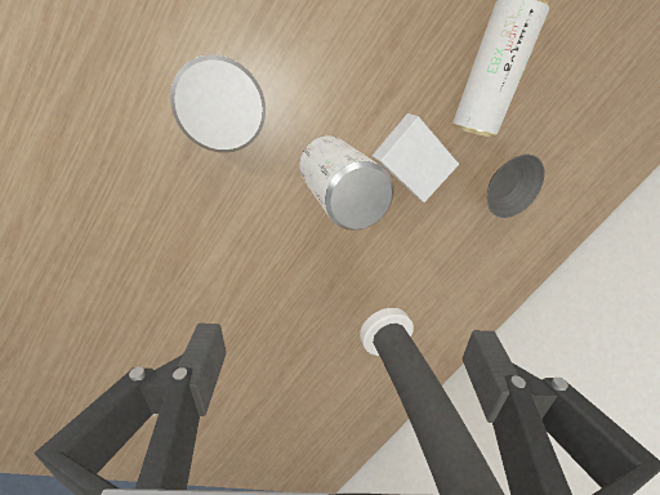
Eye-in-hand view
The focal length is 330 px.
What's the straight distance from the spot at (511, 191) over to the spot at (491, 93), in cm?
18.4 cm
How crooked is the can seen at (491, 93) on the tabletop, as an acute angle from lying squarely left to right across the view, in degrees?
77°
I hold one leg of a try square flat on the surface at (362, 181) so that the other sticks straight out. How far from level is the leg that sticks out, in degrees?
90°
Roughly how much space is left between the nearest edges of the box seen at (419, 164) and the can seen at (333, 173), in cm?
2.6 cm
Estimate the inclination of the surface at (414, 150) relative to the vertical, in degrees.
90°
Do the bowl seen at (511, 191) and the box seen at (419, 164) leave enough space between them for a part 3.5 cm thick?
Yes
